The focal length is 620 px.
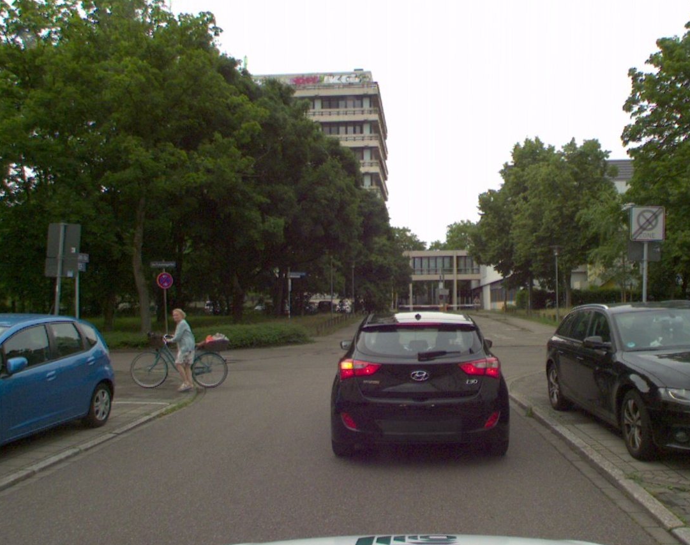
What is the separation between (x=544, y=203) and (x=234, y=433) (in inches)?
1461

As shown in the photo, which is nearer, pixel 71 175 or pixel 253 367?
pixel 253 367

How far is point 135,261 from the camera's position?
25.7 metres

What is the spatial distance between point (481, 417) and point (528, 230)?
1513 inches

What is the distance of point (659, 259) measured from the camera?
40.0 m

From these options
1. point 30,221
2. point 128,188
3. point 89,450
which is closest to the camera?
point 89,450

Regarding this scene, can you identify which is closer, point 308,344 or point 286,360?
point 286,360

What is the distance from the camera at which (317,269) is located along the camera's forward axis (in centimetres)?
4734

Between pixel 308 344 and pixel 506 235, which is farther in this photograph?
pixel 506 235

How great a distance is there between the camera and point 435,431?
5.58m

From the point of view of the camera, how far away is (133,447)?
7.39m

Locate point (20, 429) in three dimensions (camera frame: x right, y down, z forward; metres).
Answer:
(-3.46, 1.68, 6.92)

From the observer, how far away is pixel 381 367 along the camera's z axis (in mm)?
5802

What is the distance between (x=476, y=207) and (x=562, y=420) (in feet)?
139

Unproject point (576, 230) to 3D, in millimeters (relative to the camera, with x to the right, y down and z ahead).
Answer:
(15639, -2809, 40541)

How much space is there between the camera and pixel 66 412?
7.80m

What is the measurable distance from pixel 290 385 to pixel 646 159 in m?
19.1

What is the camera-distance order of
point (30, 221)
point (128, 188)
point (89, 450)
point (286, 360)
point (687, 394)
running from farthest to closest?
point (30, 221) > point (128, 188) > point (286, 360) > point (89, 450) > point (687, 394)

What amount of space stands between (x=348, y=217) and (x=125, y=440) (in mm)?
23031

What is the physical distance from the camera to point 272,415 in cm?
885

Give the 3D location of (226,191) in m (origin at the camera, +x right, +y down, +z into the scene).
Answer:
(-5.06, -3.42, 27.70)

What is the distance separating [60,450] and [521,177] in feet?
147

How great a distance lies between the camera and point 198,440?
7.44m
